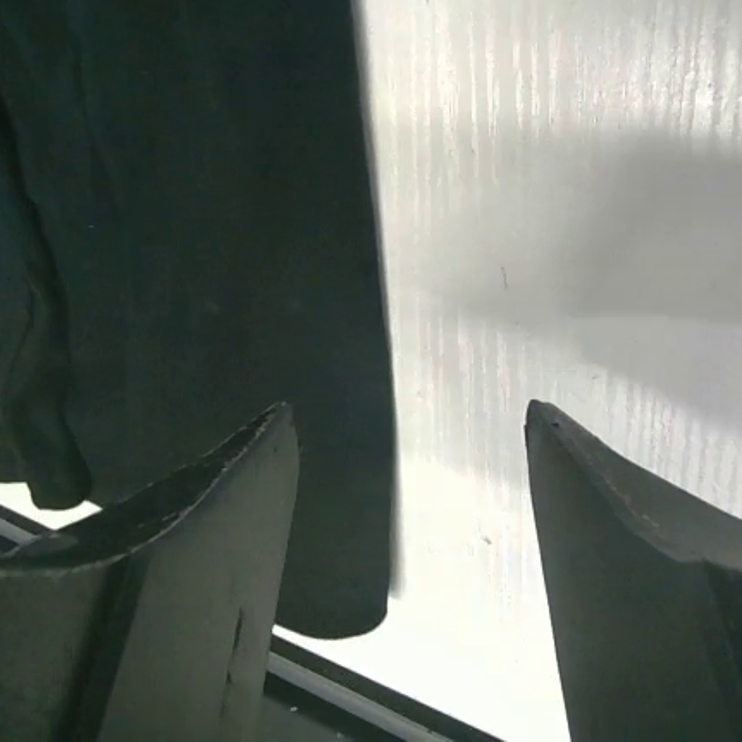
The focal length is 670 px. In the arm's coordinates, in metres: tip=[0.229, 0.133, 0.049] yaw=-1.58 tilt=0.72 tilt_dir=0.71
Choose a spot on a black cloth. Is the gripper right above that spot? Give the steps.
Black cloth: pixel (119, 178)
Spot straight below the gripper: (487, 356)
Gap right in the image ≈ -0.128 m
Gap up in the image ≈ 0.041 m
Image right, in the arm's axes = (cos(yaw), sin(yaw)) = (cos(-1.58), sin(-1.58)) = (-0.009, -1.000)
Image up, in the arm's axes = (-sin(yaw), cos(yaw)) = (1.000, -0.009)
Move = gap right · image right + gap up · image up = -0.128 · (-0.009, -1.000) + 0.041 · (1.000, -0.009) = (0.042, 0.128) m
Target = tip + move = (0.229, 0.133) + (0.042, 0.128) = (0.271, 0.261) m
Distance to move = √(0.042² + 0.128²) = 0.135 m
Lined up (within 0.02 m)? 0.135 ≥ 0.02, so no
